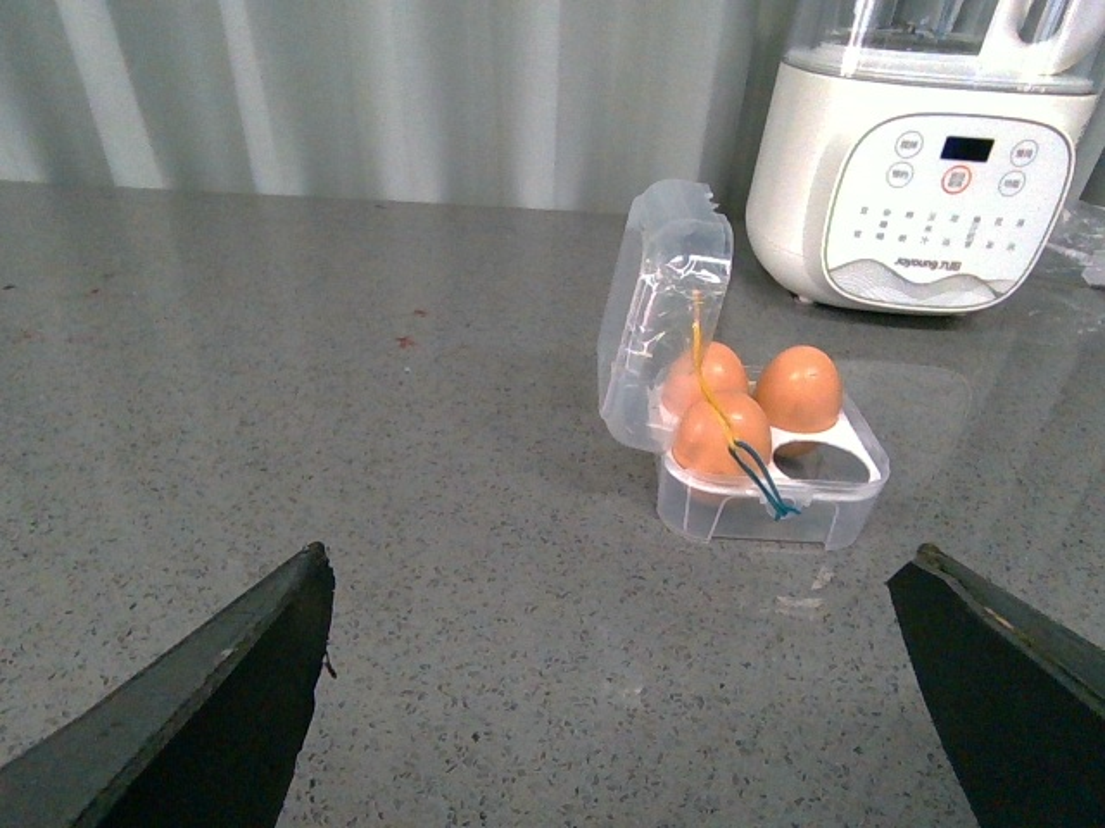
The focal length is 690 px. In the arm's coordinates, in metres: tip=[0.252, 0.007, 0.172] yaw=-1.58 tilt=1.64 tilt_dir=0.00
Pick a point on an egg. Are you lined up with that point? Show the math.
Egg: at (722, 370)
Going straight down, the gripper lands: below the picture
Error right in the picture ~ 0.073 m
Error up in the picture ~ 0.222 m
Picture right, in the arm's axes = (cos(yaw), sin(yaw)) = (cos(-1.58), sin(-1.58)) = (-0.009, -1.000)
Picture up, in the arm's axes = (-sin(yaw), cos(yaw)) = (1.000, -0.009)
Move = error right * picture right + error up * picture up = 0.073 * (-0.009, -1.000) + 0.222 * (1.000, -0.009) = (0.221, -0.075) m
Target = tip + move = (0.252, 0.007) + (0.221, -0.075) = (0.473, -0.068) m
Distance to move = sqrt(0.221**2 + (-0.075)**2) = 0.233 m
Lined up (within 0.02 m)? 0.233 >= 0.02, so no
